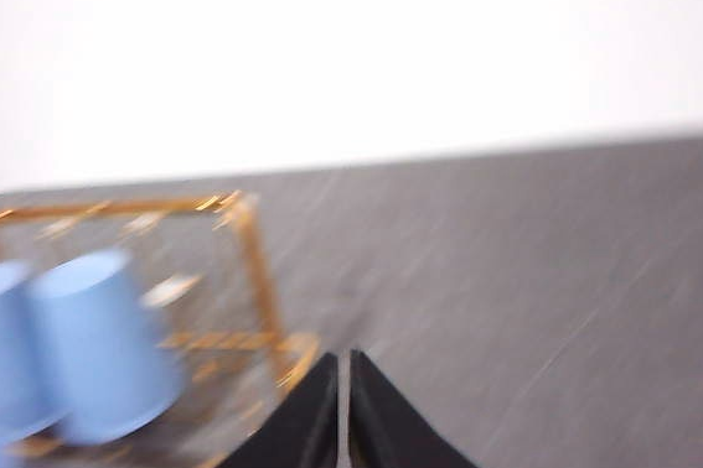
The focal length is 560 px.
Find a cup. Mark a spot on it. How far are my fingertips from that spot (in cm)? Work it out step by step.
Where the fingertips would meet: pixel (345, 371), depth ~ 12.3 cm
Cup: pixel (120, 380), depth ~ 37.9 cm
Forward = object depth - fingertip depth = 37.9 - 12.3 = 25.6 cm
Right of the fingertips ~ -14.9 cm
Down from the fingertips ~ 6.7 cm
Total distance = sqrt(forward**2 + right**2 + down**2) = sqrt(25.6**2 + (-14.9)**2 + 6.7**2) = 30.4 cm
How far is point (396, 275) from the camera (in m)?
0.56
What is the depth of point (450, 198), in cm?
67.4
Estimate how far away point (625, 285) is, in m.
0.48
